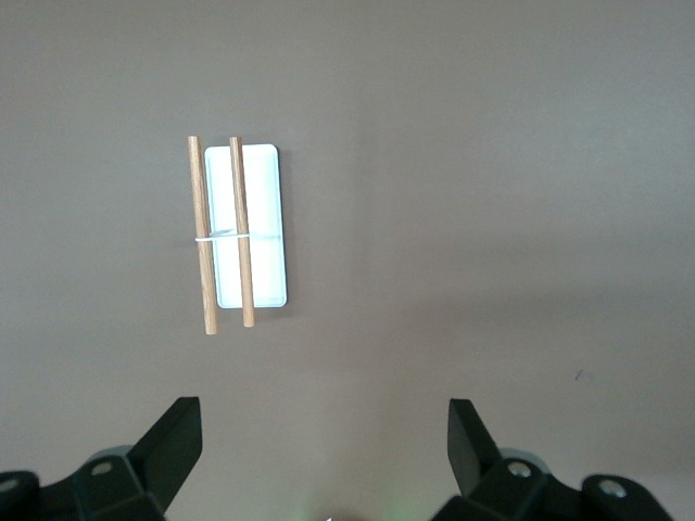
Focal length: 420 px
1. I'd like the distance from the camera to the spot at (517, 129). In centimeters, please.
60.2 cm
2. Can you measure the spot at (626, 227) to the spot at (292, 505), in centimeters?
68.3 cm
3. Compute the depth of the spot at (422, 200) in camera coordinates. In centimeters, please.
62.0 cm
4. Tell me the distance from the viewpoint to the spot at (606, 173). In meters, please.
0.606 m
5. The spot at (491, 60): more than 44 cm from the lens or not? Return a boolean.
True
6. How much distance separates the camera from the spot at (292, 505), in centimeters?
69.5 cm
